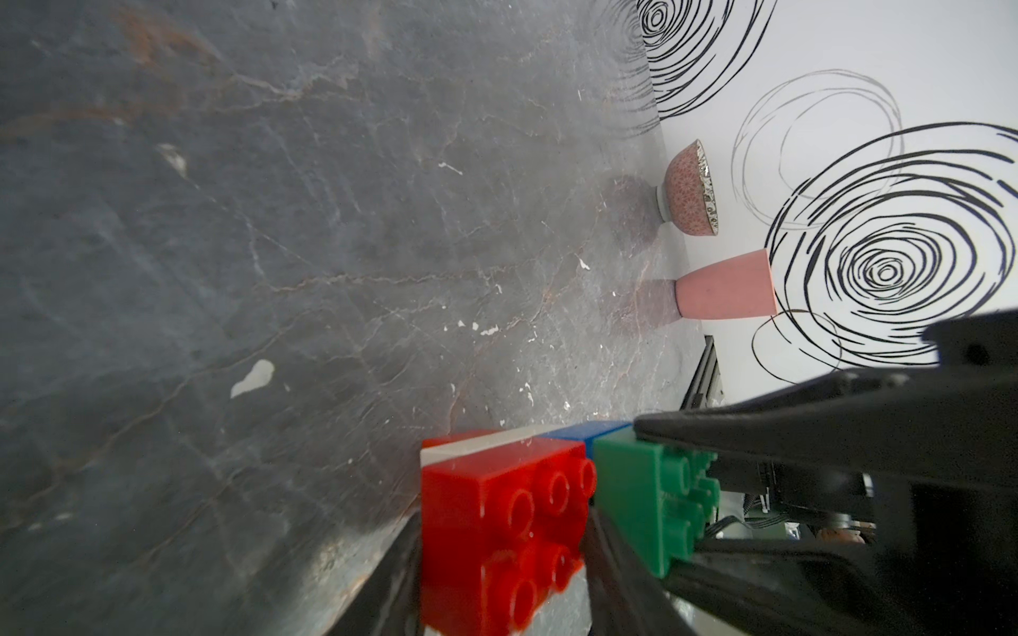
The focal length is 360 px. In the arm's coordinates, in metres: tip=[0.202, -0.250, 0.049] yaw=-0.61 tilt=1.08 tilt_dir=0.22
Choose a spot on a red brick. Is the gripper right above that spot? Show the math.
Red brick: at (497, 494)
Going straight down, the gripper lands at: (504, 523)
Gap right in the image ≈ -0.020 m
Gap up in the image ≈ 0.011 m
Image right, in the arm's axes = (cos(yaw), sin(yaw)) = (cos(-0.61), sin(-0.61)) = (0.820, -0.573)
Image up, in the arm's axes = (-sin(yaw), cos(yaw)) = (0.573, 0.820)
Move = gap right * image right + gap up * image up = -0.020 * (0.820, -0.573) + 0.011 * (0.573, 0.820) = (-0.010, 0.020) m
Target = tip + move = (0.202, -0.250) + (-0.010, 0.020) = (0.192, -0.230) m
Distance to move = sqrt((-0.010)^2 + 0.020^2) = 0.022 m
Lined up (within 0.02 m)? 0.022 >= 0.02, so no
